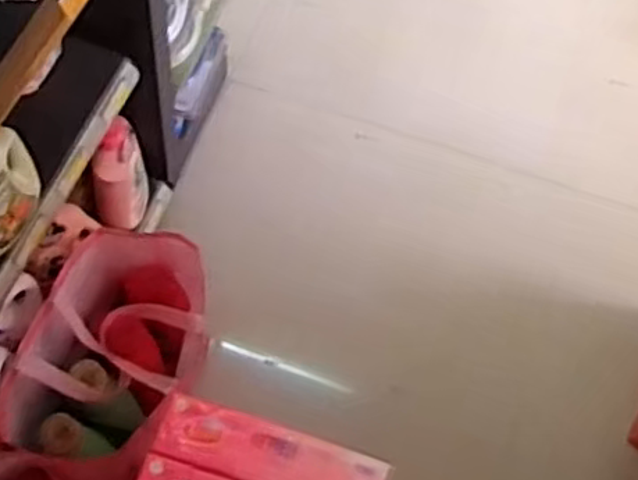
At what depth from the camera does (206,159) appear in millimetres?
2730

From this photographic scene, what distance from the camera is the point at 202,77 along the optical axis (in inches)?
68.41

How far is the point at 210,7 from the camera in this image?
1650 millimetres

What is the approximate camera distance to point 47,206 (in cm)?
122.7

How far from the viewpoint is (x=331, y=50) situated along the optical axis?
8.274 feet

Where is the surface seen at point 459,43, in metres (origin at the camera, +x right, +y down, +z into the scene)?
(0.415, -0.589, 2.491)

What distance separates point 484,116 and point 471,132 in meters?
0.06

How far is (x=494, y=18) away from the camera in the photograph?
2.48m

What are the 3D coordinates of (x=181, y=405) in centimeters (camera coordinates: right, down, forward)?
(-15.9, 18.8, 96.1)

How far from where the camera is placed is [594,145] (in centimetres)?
249.2

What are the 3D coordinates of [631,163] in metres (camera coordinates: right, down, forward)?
(0.901, -0.227, 2.480)

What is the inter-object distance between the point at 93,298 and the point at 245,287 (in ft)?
4.36

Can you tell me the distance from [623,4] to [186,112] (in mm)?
1388

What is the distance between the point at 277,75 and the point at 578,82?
35.08 inches

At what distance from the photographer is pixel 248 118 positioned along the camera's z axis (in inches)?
103.83

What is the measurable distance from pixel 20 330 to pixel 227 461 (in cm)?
54.3

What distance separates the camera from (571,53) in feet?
8.06
